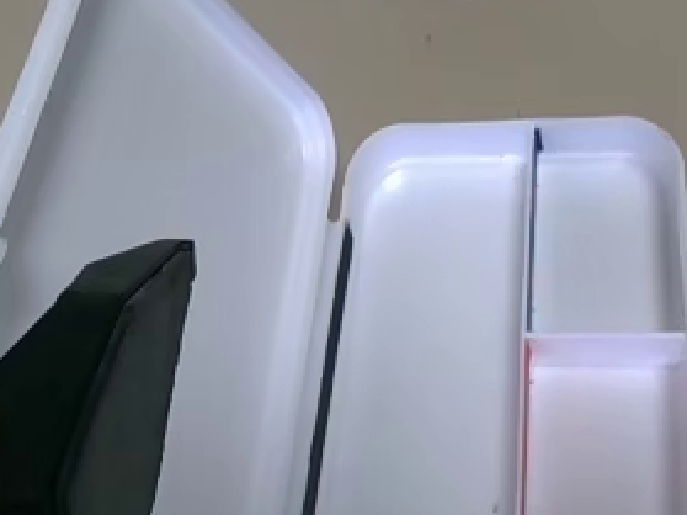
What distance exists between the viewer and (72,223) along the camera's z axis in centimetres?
18.9

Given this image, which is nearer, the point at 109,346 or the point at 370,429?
the point at 109,346

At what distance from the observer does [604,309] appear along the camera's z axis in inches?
9.03

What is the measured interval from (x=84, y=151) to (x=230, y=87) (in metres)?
0.050

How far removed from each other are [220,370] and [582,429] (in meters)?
0.081

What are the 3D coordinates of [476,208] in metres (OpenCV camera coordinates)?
(0.035, -0.013, 0.251)

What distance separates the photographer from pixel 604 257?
0.236m

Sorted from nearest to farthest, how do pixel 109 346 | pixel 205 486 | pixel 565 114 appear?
1. pixel 109 346
2. pixel 205 486
3. pixel 565 114

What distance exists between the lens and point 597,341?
21.8cm

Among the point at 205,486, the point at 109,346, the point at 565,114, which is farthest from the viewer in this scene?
the point at 565,114

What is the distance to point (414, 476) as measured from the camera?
0.716 feet

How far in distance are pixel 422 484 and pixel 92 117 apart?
106 mm

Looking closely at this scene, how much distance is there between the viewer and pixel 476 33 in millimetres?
291

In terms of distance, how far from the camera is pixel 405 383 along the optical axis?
0.757 feet

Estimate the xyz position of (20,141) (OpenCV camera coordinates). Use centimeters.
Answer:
(-5.9, -2.1, 18.2)

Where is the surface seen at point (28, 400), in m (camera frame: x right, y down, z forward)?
(-0.028, 0.013, 0.089)

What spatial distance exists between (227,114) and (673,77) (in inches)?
4.82

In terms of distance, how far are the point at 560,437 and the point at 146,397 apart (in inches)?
5.20

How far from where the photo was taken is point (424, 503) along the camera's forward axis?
0.214 meters

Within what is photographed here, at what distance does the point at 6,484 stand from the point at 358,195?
0.185 meters

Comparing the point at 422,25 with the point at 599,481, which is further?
the point at 422,25

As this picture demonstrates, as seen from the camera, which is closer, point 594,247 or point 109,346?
point 109,346

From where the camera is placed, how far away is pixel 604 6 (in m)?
0.282
